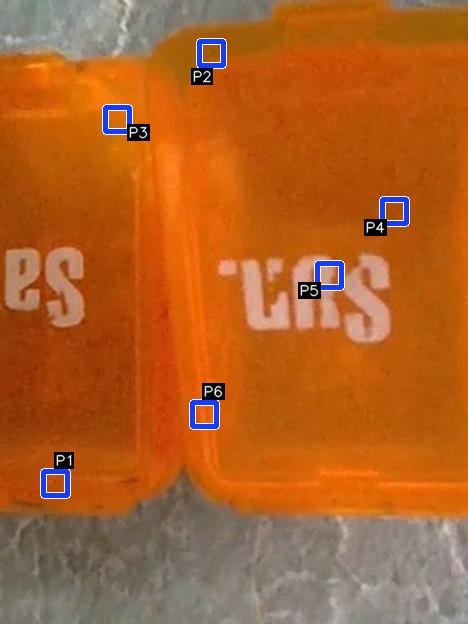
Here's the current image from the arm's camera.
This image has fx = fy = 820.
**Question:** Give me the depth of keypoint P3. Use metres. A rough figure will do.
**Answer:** 0.07 meters.

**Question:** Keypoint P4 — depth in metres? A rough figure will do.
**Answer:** 0.07 meters.

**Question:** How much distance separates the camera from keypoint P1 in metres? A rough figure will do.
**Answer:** 0.07 meters.

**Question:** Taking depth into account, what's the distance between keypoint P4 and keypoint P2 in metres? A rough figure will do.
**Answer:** 0.02 meters.

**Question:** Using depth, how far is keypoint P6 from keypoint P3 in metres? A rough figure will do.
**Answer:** 0.03 meters.

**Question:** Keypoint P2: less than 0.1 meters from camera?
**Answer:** Yes.

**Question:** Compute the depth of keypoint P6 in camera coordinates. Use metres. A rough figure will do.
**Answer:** 0.07 meters.

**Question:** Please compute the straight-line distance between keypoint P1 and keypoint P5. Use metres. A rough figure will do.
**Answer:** 0.03 meters.

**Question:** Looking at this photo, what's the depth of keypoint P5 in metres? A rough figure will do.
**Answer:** 0.07 meters.

